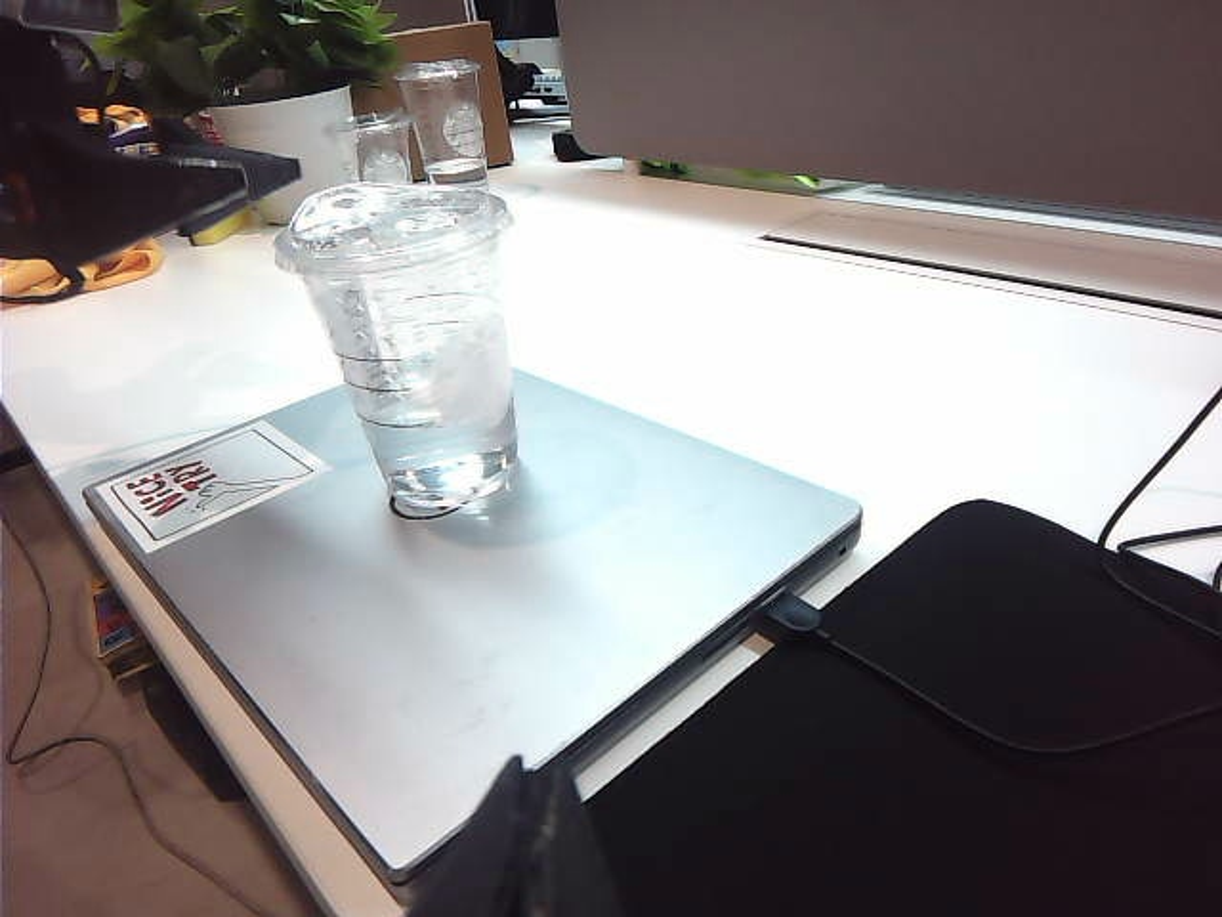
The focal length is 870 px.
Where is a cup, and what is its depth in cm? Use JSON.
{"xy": [411, 327], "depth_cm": 33.9}
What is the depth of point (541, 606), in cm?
32.7
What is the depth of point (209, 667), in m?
0.34
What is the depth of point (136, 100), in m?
0.89
